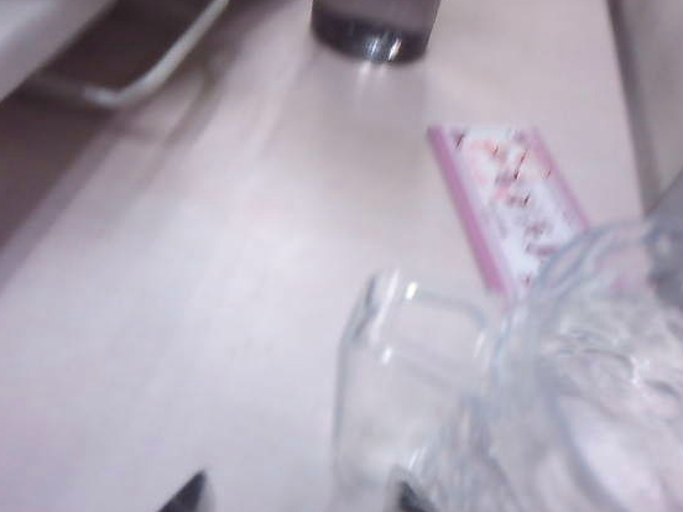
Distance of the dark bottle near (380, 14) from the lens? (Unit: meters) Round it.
0.30m
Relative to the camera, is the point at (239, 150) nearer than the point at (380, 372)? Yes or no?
No
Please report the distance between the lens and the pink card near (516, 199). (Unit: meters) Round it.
0.26m
